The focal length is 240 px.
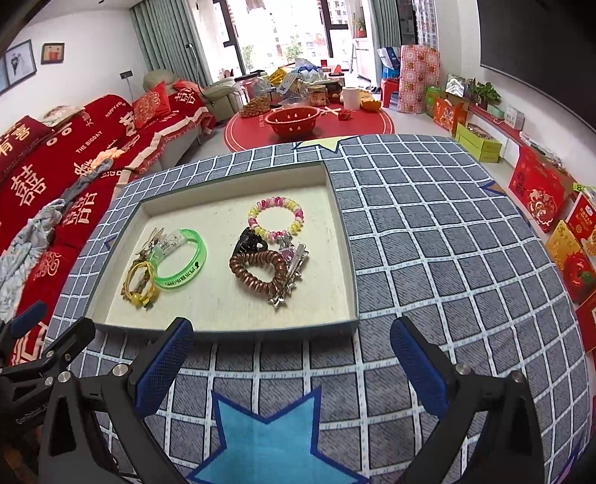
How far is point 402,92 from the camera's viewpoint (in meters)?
1.854

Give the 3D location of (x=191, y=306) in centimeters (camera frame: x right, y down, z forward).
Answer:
(-10.4, 6.2, 20.5)

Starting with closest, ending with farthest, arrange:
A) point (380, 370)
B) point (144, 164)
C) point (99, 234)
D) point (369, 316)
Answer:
point (380, 370), point (369, 316), point (99, 234), point (144, 164)

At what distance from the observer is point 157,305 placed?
211 mm

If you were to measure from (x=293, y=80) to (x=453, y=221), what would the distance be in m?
1.141

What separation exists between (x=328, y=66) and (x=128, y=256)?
1665mm

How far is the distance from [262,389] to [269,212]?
0.197 m

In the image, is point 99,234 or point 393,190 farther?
point 99,234

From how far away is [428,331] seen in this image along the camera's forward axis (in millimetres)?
159

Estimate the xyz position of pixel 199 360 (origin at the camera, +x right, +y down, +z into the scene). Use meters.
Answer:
(-0.084, 0.101, 0.171)

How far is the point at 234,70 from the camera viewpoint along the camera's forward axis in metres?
3.462

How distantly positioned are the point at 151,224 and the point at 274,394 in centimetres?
30.6

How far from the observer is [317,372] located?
154mm

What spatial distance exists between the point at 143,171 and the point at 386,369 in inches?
52.84

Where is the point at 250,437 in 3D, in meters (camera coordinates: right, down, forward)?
(-0.033, 0.142, 0.124)

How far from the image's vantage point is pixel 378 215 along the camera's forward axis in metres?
0.255

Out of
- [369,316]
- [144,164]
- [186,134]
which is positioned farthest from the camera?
[186,134]

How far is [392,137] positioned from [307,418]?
1.465ft

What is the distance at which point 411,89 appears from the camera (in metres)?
1.784

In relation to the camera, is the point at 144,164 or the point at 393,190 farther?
the point at 144,164

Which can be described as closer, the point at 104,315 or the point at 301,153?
the point at 104,315

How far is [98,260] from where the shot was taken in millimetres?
288

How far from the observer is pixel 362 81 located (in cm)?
326.1
